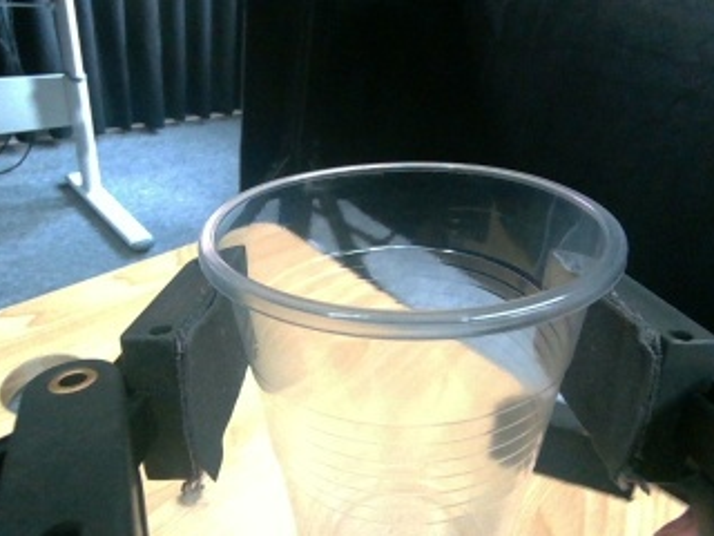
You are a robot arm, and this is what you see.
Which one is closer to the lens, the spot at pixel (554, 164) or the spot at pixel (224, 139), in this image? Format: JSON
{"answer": "spot at pixel (554, 164)"}

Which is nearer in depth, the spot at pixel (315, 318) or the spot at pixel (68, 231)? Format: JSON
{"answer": "spot at pixel (315, 318)"}

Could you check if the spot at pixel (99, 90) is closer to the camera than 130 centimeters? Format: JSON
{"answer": false}

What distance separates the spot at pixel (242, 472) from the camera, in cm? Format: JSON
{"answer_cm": 27}

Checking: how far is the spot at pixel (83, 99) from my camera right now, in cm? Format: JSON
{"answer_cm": 142}

